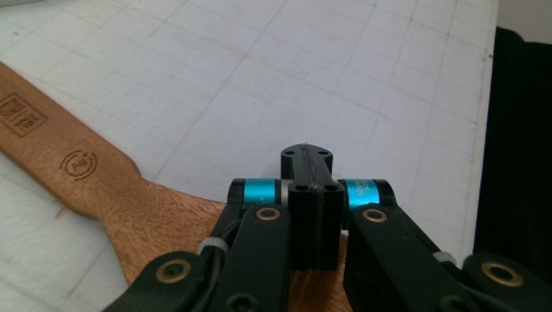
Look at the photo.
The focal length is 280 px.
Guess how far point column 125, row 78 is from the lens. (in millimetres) Roughly 127 mm.
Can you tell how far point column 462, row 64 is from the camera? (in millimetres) That's 157 mm.
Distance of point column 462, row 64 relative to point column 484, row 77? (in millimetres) Best guess: 13 mm.
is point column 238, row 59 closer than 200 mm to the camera Yes
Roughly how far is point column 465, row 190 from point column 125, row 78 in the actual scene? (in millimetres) My estimate is 157 mm.
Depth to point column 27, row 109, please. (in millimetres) Roughly 112 mm.
